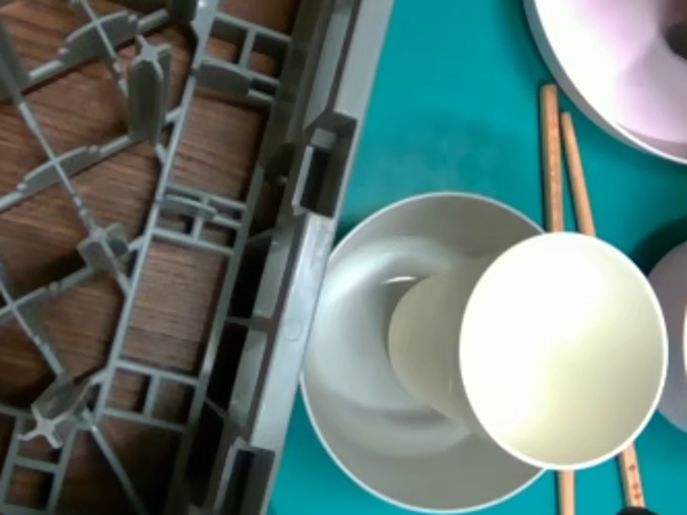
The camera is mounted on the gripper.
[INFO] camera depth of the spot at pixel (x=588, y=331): 9.2 inches.
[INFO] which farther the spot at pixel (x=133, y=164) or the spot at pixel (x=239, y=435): The spot at pixel (x=133, y=164).
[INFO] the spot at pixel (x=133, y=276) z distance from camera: 9.9 inches.
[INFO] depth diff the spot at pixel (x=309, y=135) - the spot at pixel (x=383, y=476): -2.4 inches.
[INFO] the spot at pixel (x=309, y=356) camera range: 10.9 inches.
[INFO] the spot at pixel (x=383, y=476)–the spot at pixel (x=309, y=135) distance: 5.6 inches.
